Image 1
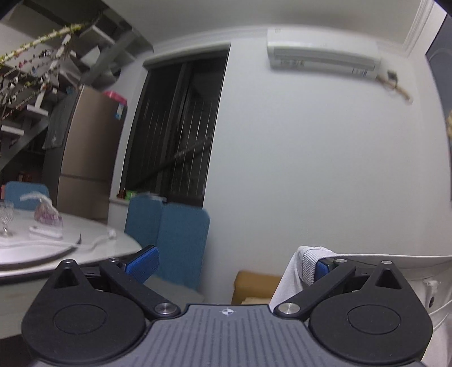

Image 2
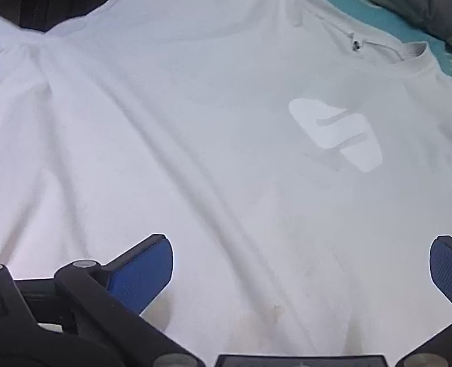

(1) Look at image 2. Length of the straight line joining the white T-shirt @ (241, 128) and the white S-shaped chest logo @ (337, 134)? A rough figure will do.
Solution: It comes to 0.08 m.
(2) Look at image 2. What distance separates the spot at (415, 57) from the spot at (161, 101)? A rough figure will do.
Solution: It's about 0.32 m.
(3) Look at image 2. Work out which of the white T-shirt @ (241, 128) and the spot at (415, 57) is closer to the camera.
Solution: Going with the white T-shirt @ (241, 128).
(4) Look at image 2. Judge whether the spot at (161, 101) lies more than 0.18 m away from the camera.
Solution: yep
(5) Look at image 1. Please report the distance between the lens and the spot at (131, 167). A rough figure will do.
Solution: The spot at (131, 167) sits about 1.71 m away.
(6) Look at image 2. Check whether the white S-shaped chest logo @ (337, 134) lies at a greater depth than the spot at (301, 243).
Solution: yep
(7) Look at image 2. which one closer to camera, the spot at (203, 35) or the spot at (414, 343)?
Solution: The closer one is the spot at (414, 343).
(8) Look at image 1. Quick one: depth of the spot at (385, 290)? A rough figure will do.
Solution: Its depth is about 0.06 m.
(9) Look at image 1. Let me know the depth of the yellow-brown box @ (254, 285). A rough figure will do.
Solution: Approximately 1.09 m.
